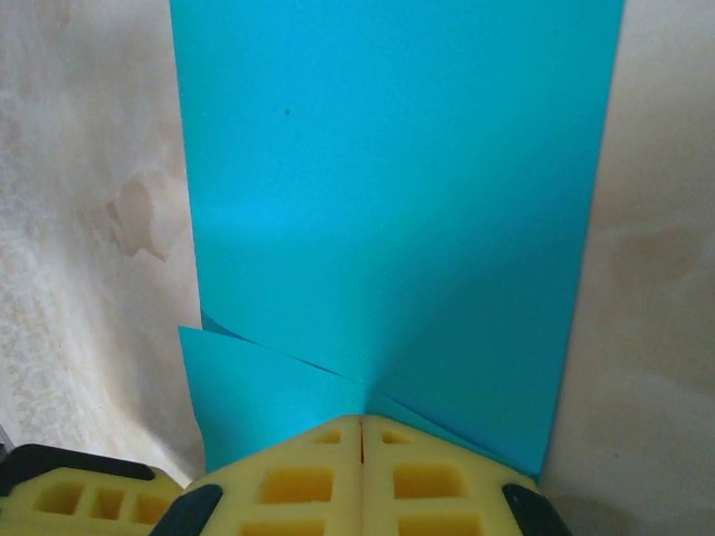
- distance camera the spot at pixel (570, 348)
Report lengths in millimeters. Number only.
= 63
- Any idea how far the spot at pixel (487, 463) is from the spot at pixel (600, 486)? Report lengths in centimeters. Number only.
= 1.6
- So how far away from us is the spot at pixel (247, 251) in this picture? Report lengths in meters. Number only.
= 0.112
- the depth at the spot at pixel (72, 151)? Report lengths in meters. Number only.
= 0.180
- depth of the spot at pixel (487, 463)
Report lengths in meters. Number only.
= 0.070
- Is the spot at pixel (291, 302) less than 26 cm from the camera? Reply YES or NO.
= YES
